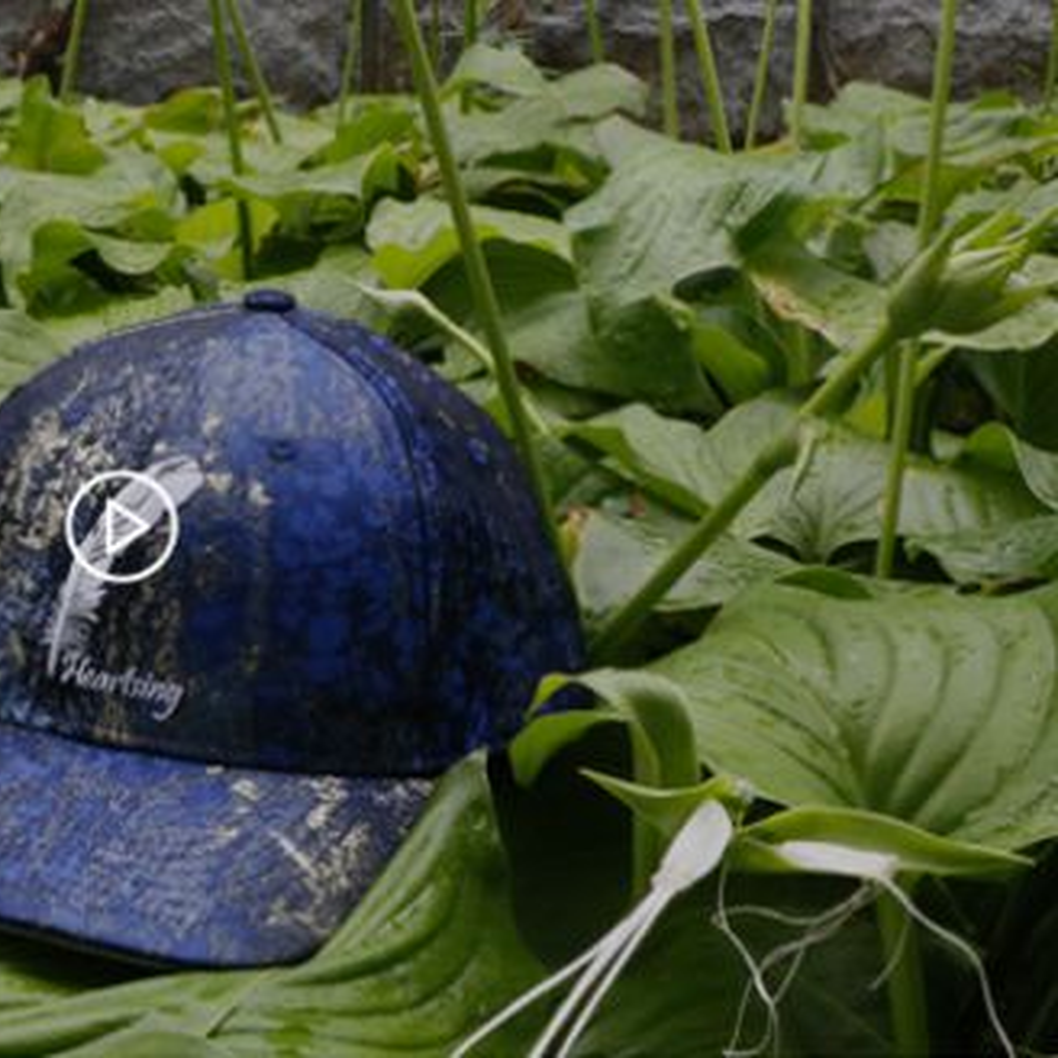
From the viewpoint of this photo, the cap brim is 94 centimetres away.
Along the camera's viewing axis, the baseball cap located at column 201, row 646 is 97 centimetres out.
Measured from the camera, the closer of the spot at column 1020, row 556 and the spot at column 127, row 559 is the spot at column 127, row 559.
